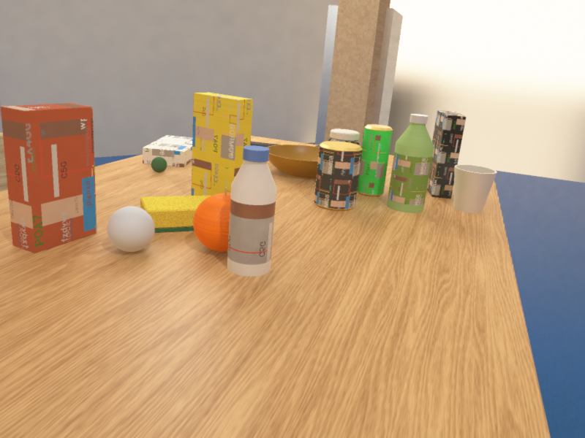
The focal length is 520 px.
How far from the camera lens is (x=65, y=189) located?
2.078 ft

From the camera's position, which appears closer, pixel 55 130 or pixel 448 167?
pixel 55 130

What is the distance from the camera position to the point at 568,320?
2.07 metres

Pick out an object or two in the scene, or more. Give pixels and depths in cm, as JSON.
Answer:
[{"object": "can", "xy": [337, 175], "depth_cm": 86.8}, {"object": "bottle", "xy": [251, 214], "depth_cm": 58.1}, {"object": "ball", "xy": [131, 228], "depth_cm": 61.4}]

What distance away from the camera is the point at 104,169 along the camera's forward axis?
1030mm

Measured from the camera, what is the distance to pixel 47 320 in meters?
0.48

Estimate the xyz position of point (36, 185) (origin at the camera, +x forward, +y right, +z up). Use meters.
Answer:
(0.597, -0.296, 0.039)

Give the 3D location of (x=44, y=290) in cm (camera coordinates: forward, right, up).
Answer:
(52.9, -25.4, -7.4)

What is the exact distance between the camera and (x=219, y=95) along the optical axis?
0.81 m

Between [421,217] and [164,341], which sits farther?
[421,217]

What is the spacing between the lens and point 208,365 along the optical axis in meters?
0.43

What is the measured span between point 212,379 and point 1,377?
6.25 inches

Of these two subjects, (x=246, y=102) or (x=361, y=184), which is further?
(x=361, y=184)

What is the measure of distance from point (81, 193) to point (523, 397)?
0.55 meters

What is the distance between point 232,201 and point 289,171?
50.2 cm

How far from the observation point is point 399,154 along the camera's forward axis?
90.1 centimetres

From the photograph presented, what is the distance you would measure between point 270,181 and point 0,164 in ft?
5.30

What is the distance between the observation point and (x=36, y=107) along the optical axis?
59.4cm
